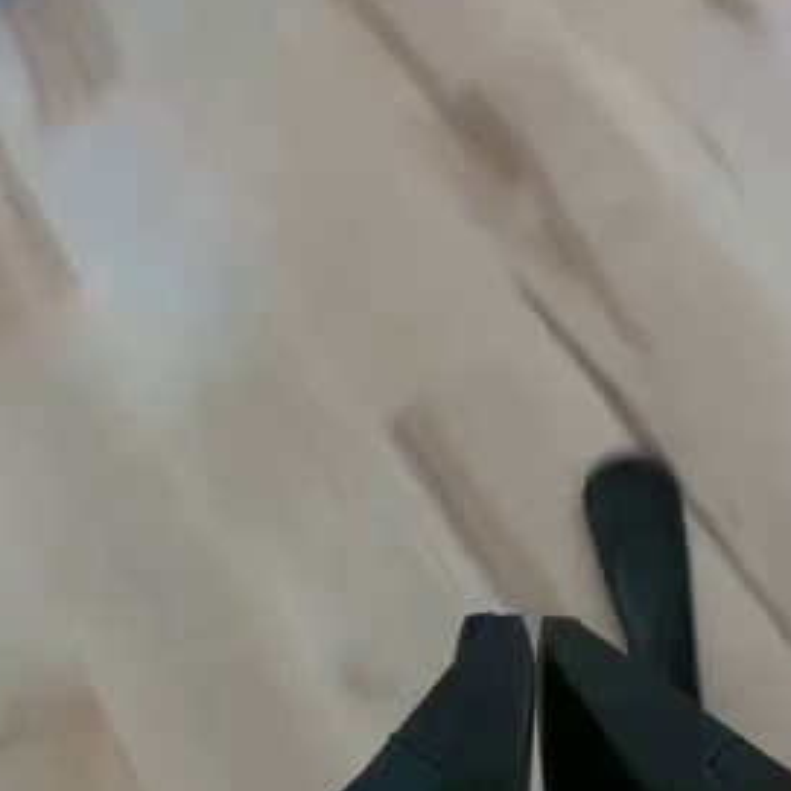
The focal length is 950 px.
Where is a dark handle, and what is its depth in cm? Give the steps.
Position in the image: (634, 567)
Opposite edges: (605, 583), (689, 573)
Size in pixels = sqrt((689 - 605)^2 + (583 - 573)^2) = 85 px
True size ≈ 1.7 cm
Distance = focal length * true size / size in pixels = 950 * 1.7 / 85 = 19.0 cm
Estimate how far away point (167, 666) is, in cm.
21.2
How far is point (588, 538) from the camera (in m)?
0.20
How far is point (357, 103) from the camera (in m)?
0.24
